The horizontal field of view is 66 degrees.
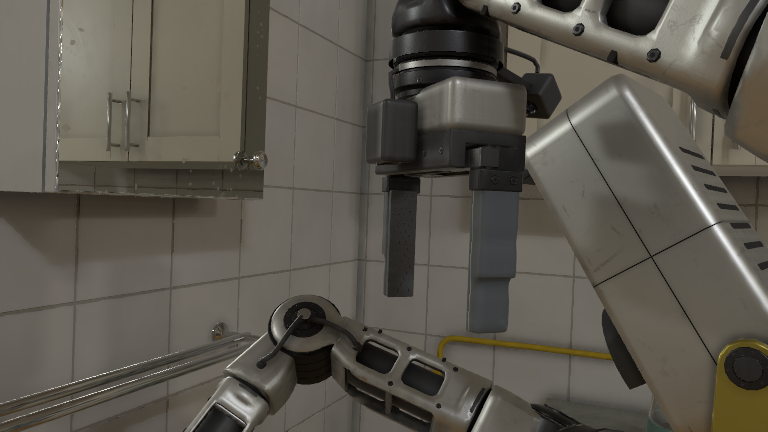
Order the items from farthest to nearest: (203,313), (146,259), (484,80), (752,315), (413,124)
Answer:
(203,313) > (146,259) > (752,315) > (413,124) > (484,80)

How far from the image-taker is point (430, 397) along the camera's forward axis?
2.056 feet

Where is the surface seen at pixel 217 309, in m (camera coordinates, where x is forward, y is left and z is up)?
(1.211, 0.339, -0.191)

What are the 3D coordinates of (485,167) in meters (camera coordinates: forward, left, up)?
(0.298, -0.051, 0.024)

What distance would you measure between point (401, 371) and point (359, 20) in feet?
4.343

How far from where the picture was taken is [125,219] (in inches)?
38.88

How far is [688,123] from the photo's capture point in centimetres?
114.2

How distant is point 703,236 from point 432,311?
4.409ft

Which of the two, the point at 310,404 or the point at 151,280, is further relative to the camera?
the point at 310,404

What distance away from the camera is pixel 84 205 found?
914 millimetres

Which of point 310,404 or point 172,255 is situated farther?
point 310,404

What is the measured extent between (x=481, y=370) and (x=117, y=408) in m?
0.975

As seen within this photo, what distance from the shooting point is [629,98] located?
419mm

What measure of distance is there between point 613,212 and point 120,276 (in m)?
0.827

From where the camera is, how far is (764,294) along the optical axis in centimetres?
36.7

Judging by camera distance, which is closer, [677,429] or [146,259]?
[677,429]

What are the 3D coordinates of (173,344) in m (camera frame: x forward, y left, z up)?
(1.101, 0.390, -0.238)

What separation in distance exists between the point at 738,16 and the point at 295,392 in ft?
4.682

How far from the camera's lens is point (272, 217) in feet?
4.514

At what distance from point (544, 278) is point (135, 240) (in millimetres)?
1027

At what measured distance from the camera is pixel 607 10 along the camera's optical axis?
0.879 ft

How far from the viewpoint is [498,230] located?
11.84 inches

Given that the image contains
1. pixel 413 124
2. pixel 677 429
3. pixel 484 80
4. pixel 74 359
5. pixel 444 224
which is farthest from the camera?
pixel 444 224
